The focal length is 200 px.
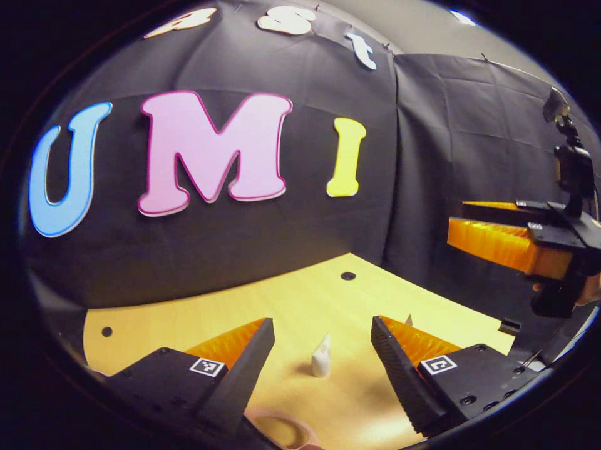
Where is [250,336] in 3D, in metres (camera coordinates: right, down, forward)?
(-0.033, 0.080, 0.106)

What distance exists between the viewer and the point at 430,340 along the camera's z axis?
7.8 cm

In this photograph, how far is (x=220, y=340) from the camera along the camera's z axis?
0.320ft

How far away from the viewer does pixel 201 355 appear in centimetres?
7.7

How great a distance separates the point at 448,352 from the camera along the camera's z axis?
0.060m

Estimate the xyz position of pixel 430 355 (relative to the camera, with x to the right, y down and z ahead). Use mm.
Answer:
(63, 75, 64)

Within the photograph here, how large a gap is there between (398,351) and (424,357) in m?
0.016

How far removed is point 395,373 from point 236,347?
0.292 ft

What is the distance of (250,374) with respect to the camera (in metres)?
0.076

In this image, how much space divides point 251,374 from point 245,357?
0.047ft

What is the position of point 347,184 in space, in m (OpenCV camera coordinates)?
(0.148, -0.146, 0.609)

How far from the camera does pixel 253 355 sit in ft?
0.292

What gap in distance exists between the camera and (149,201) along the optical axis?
32.1 cm

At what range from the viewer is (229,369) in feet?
0.220

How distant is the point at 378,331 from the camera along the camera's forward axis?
112mm
